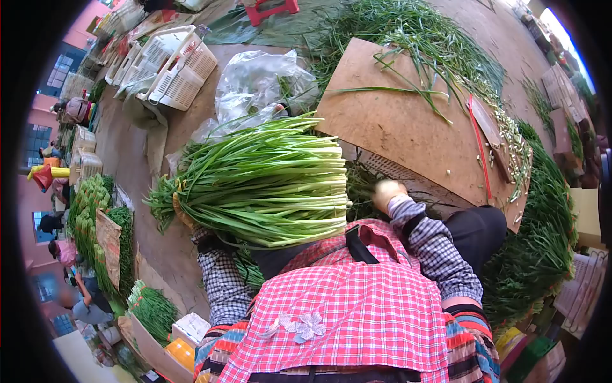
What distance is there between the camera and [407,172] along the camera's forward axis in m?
0.547

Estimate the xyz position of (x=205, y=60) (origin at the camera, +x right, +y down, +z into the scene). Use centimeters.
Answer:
(-65.9, -83.2, 80.7)

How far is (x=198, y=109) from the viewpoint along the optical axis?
0.952m

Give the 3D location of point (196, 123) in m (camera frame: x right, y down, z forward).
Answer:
(-0.723, -0.461, 0.957)

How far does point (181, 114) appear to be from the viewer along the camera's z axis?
955 millimetres

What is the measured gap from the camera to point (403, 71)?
421 mm

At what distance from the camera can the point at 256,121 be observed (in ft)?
2.575

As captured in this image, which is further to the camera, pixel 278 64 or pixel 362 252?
pixel 278 64

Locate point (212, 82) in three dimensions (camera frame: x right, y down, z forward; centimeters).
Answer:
(-64.6, -72.7, 93.2)

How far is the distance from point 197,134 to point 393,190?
3.065ft

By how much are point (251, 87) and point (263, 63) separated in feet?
0.534

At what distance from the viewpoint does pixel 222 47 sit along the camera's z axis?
3.065ft

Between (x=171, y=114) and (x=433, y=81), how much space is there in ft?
4.694

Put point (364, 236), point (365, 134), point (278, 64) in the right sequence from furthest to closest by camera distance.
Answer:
point (278, 64) → point (365, 134) → point (364, 236)

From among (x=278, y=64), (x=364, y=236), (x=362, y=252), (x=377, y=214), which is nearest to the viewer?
(x=362, y=252)

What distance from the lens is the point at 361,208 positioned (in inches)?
26.98

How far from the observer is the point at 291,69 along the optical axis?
74.9 centimetres

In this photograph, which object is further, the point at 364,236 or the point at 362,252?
the point at 364,236

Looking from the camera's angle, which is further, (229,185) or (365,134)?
(365,134)

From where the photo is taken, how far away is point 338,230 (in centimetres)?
30.4

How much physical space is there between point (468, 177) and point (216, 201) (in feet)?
2.061

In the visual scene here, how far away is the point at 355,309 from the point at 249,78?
3.691 feet

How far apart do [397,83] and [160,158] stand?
1.347m
